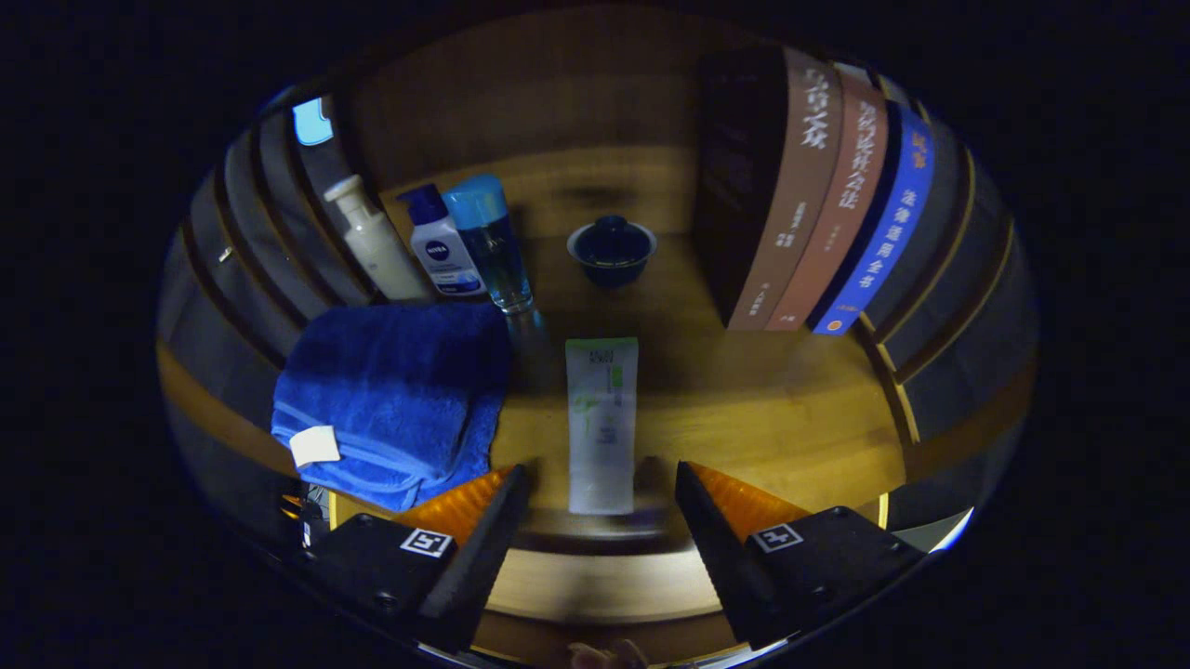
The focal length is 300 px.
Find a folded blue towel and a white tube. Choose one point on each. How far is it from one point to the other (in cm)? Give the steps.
Folded blue towel: at (400, 399), depth ~ 15.2 cm
White tube: at (603, 422), depth ~ 20.3 cm
Gap across the image ~ 12.5 cm
Depth gap = 20.3 - 15.2 = 5.1 cm
Straight-line distance = sqrt(gap across the image**2 + depth gap**2) = sqrt(12.5**2 + 5.1**2) = 13.5 cm
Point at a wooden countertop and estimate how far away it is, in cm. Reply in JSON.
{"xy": [744, 399], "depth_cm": 20.5}
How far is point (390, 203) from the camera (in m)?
0.268
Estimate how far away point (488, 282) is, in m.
0.234
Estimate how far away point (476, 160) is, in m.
0.241
